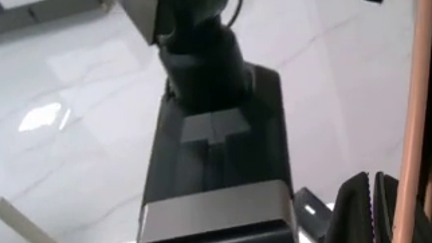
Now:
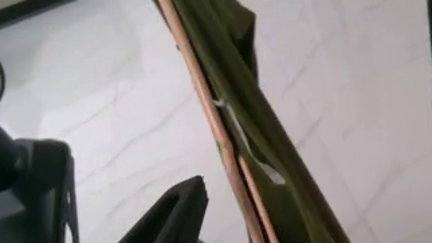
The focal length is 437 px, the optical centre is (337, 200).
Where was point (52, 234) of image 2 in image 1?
[278, 158]
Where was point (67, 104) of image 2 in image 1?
hidden
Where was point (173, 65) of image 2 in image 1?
[294, 11]
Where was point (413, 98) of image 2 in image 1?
out of view
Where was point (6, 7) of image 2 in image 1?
out of view
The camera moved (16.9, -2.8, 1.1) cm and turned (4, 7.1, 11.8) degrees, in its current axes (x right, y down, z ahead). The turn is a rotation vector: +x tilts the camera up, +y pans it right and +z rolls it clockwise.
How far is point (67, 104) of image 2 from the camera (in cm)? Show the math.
Match in image 1: hidden, so can't triangulate
Depth by eye ≈ 222.1 cm
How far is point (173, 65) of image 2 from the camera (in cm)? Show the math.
Match in image 1: (294, 11)
Lens distortion: small
With the camera's turn undone = (294, 11) rotated by (-4, -7.1, -11.8) degrees = (206, 60)
Parallax in x = 206 - 173 = 33 px
Pixels from centre = 206 - 337 = -131 px
Depth = (focal length × move right - pixels from centre × move ahead) / parallax = (437 × 16.9 - (-131) × 1.1) / 33 = (7385.3 - (-144.1)) / 33 = 7529.4 / 33 = 228.2 cm
